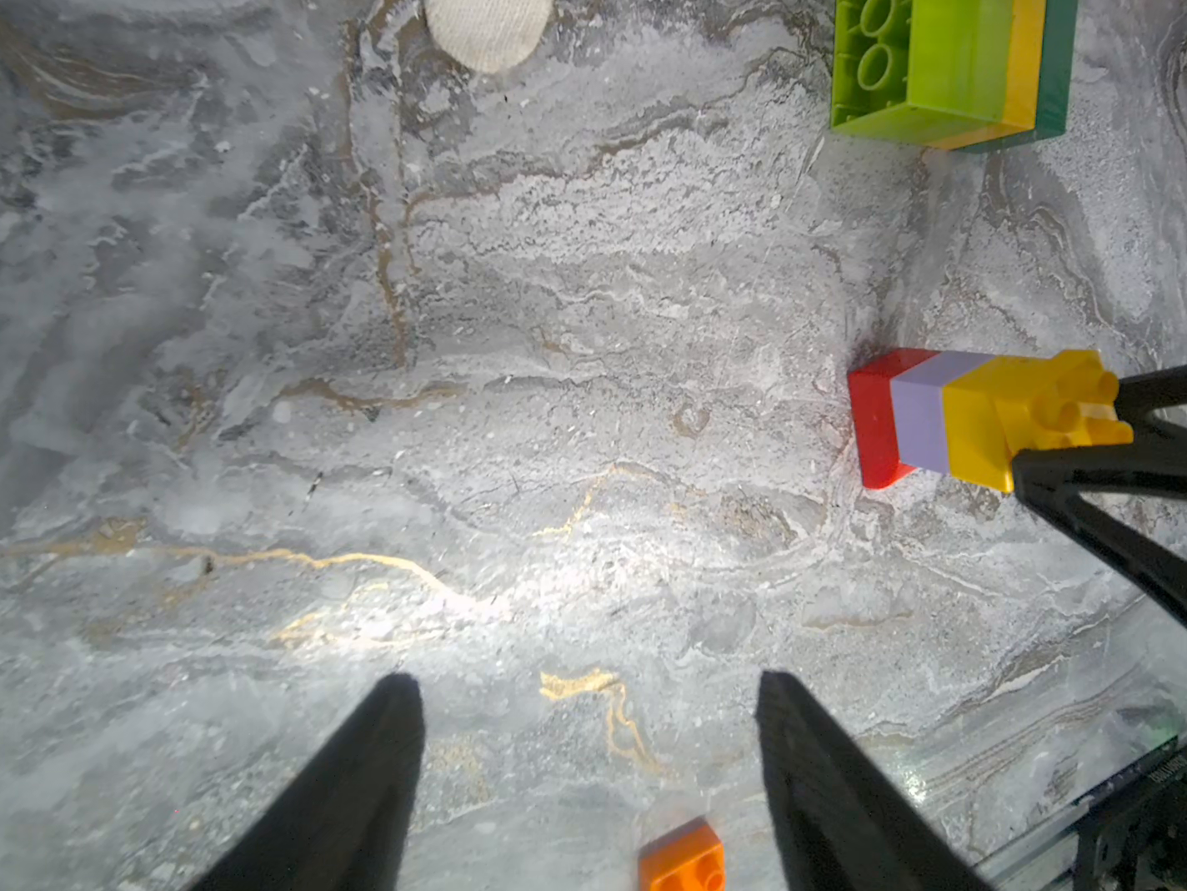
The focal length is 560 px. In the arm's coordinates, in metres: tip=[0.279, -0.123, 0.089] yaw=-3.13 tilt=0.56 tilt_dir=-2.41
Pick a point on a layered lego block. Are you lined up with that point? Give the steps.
Layered lego block: pixel (947, 411)
Going straight down, the gripper lands at: (480, 544)
Gap right in the picture ≈ 0.154 m
Gap up in the picture ≈ 0.032 m
Picture right, in the arm's axes = (cos(yaw), sin(yaw)) = (cos(-3.13), sin(-3.13)) = (-1.000, -0.012)
Picture up, in the arm's axes = (-sin(yaw), cos(yaw)) = (0.012, -1.000)
Move = gap right × picture right + gap up × picture up = 0.154 × (-1.000, -0.012) + 0.032 × (0.012, -1.000) = (-0.154, -0.034) m
Target = tip + move = (0.279, -0.123) + (-0.154, -0.034) = (0.125, -0.157) m
Length of the move = √((-0.154)² + (-0.034)²) = 0.158 m
Lined up (within 0.02 m)? 0.158 ≥ 0.02, so no
